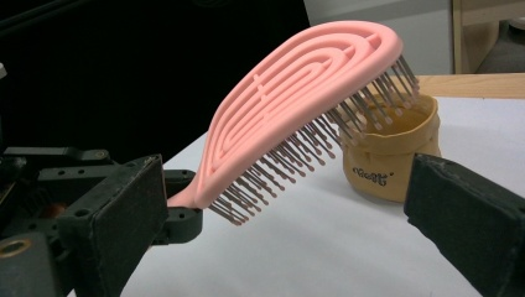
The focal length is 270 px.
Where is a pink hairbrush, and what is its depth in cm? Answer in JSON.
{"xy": [273, 133], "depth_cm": 10.0}
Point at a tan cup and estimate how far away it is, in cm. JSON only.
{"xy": [378, 159], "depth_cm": 21.7}
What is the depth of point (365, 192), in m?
0.254
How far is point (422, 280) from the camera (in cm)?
18.4
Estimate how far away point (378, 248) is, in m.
0.215
